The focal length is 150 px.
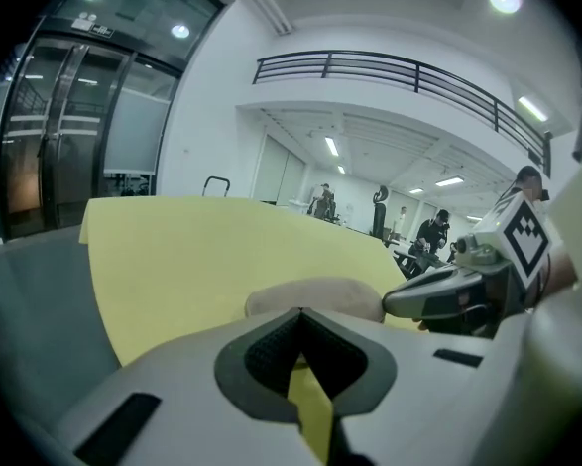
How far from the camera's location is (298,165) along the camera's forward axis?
568.0 centimetres

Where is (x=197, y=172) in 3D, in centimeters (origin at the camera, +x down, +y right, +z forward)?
(-111.9, -171.8, 240.7)

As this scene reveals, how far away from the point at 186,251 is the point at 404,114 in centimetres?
259.6

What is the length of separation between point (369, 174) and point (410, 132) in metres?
3.005

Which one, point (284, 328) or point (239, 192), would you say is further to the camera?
point (239, 192)

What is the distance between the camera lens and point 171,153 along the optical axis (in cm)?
186.0

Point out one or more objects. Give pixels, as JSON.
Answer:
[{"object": "case", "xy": [314, 298]}]

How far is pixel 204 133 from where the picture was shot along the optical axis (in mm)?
2191

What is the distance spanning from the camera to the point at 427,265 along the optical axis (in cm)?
159.9

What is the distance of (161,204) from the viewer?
0.446m

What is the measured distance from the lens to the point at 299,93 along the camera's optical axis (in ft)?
6.203

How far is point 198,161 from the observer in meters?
2.331

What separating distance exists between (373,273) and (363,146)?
4.079 meters

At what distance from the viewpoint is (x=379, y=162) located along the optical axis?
3.858 meters

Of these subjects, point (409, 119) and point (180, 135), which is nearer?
point (409, 119)

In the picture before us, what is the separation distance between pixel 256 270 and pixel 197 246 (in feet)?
0.427

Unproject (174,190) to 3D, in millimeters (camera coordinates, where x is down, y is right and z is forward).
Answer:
(-719, -1987, 2164)

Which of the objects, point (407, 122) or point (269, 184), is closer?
point (407, 122)
